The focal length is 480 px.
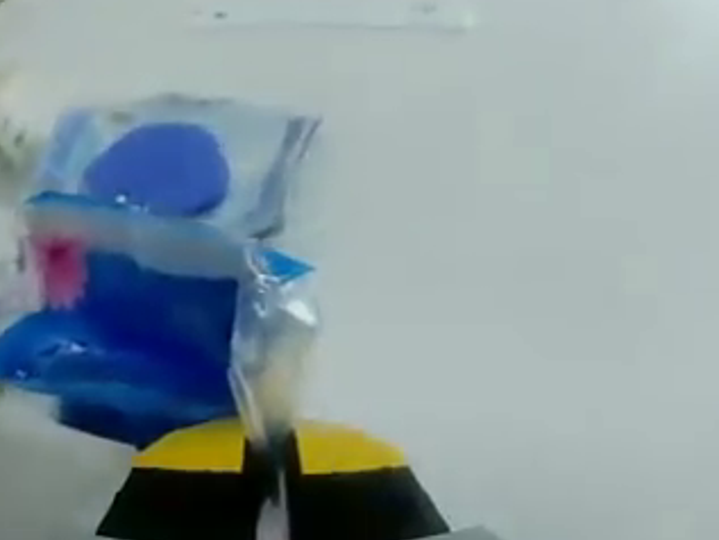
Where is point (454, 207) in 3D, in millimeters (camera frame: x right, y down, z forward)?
(55, -34, 271)

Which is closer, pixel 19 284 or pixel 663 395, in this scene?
pixel 19 284

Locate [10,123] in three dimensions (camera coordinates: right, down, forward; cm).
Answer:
(-26.1, -10.7, 28.1)

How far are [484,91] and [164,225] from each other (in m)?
0.26

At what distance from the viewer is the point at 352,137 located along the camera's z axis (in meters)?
0.30

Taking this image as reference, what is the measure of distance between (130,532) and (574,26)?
43.9cm

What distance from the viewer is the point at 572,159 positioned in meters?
0.28

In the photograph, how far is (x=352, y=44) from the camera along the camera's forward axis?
1.160 ft

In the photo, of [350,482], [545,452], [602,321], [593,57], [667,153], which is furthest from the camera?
[593,57]

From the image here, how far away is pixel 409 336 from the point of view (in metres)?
0.24

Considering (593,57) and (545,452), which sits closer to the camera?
(545,452)

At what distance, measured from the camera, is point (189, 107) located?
0.31 meters

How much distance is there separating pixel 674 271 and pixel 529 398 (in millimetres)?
118

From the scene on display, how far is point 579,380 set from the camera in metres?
0.22

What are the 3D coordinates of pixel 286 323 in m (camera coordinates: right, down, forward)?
(-0.015, 0.011, 0.097)

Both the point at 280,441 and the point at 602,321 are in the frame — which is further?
the point at 602,321

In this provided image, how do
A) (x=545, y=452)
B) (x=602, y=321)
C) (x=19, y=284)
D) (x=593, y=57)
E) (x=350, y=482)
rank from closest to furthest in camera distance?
(x=350, y=482) → (x=19, y=284) → (x=545, y=452) → (x=602, y=321) → (x=593, y=57)

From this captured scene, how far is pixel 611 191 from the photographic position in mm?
266

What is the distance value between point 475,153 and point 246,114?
0.15 meters

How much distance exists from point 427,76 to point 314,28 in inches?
4.63

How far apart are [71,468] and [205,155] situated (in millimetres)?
209

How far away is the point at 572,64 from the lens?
323 millimetres

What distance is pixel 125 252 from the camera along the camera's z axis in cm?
13.0
